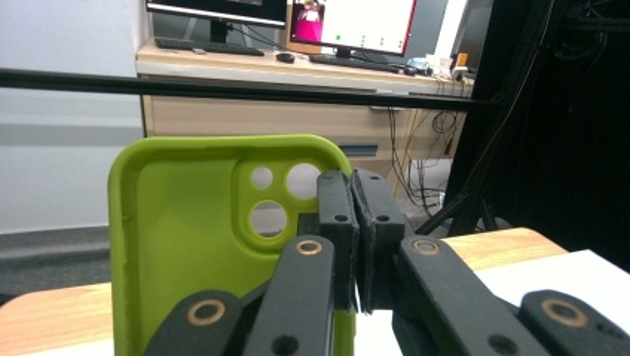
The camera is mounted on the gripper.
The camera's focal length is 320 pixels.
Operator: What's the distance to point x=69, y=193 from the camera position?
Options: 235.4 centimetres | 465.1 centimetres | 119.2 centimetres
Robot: 119.2 centimetres
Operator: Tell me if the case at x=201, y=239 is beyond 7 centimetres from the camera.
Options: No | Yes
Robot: Yes
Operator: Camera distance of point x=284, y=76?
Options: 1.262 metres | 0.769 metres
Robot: 1.262 metres
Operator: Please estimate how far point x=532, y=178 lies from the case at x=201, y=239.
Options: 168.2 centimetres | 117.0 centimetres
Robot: 168.2 centimetres
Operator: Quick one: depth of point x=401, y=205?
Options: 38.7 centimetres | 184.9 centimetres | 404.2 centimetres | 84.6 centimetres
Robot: 184.9 centimetres
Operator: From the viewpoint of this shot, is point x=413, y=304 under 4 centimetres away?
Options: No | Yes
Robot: No
